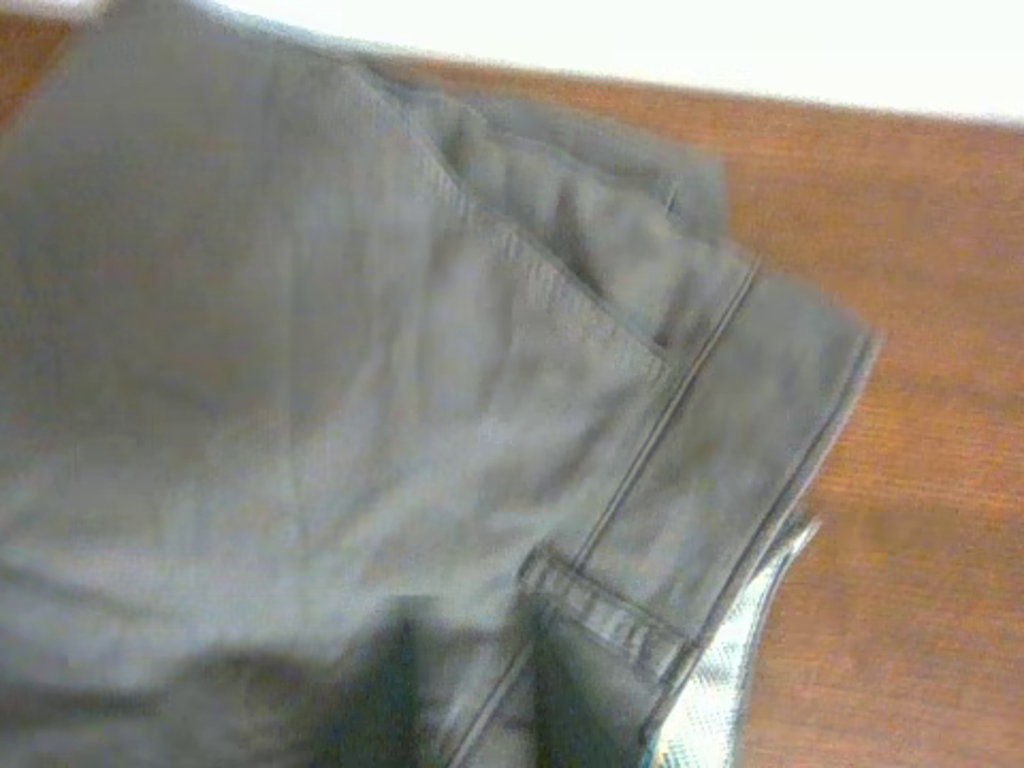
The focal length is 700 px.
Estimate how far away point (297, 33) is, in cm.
26.1
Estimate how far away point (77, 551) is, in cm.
20.8
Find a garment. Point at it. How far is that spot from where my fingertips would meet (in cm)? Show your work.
Where the fingertips would meet: at (473, 630), depth ≈ 9.5 cm
Garment: at (323, 344), depth ≈ 22.8 cm
Ahead = object depth − fingertip depth = 22.8 − 9.5 = 13.3 cm
Right of the fingertips ≈ -5.1 cm
Down from the fingertips ≈ -4.7 cm
Total distance = √(ahead² + right² + down²) = √(13.3² + (-5.1)² + (-4.7)²) = 15.0 cm
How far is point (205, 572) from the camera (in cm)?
20.6
